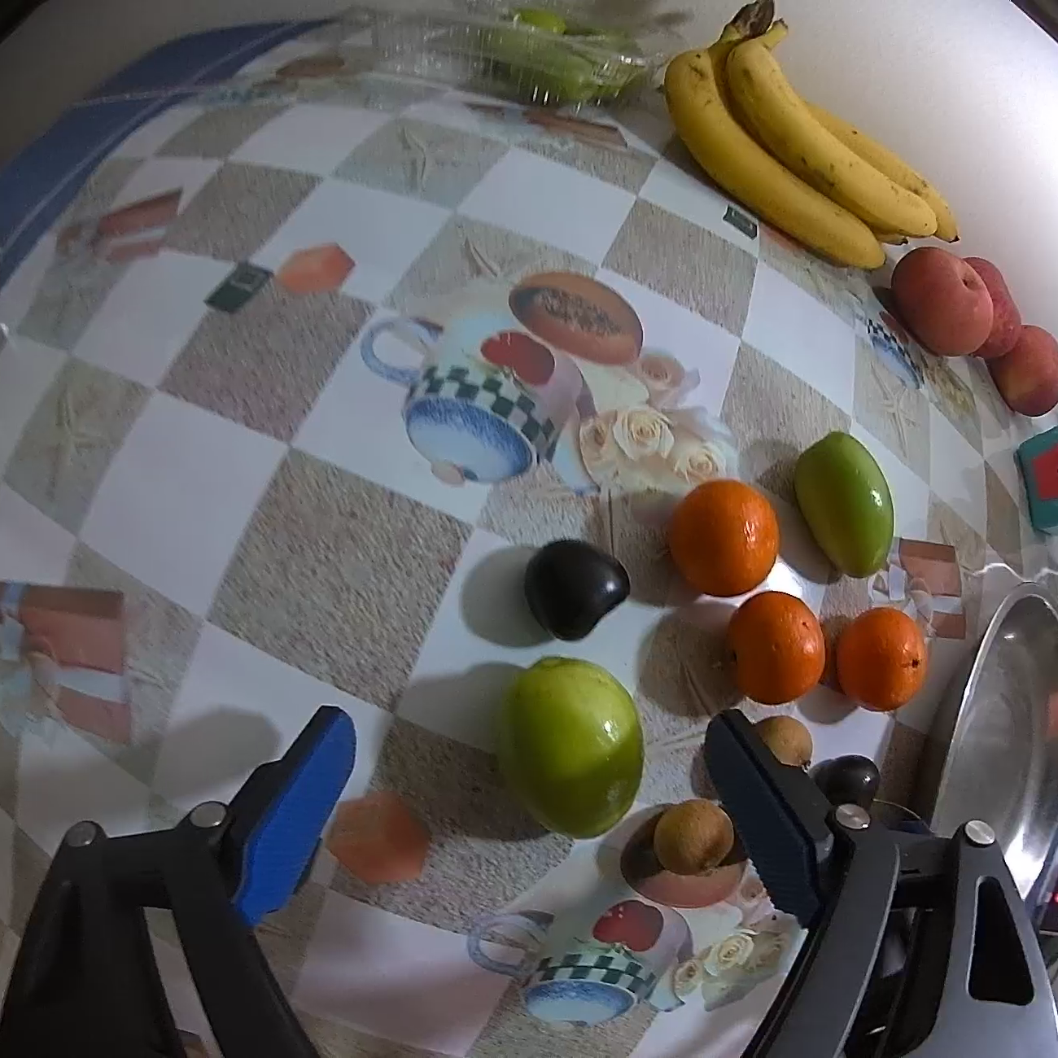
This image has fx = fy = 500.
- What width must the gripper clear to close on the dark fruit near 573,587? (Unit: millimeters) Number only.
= 26
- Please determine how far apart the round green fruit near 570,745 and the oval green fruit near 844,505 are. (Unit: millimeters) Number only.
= 125
